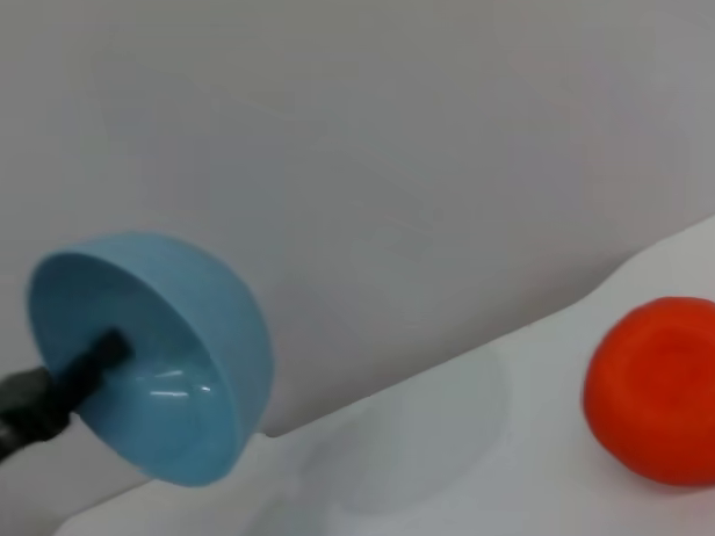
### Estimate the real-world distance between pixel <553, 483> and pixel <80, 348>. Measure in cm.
About 25.7cm.

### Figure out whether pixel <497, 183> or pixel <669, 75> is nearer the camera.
Pixel <669, 75> sits closer.

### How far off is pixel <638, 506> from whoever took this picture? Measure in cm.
Approximately 31.1cm.

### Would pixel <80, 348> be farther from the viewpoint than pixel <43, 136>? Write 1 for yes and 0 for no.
0

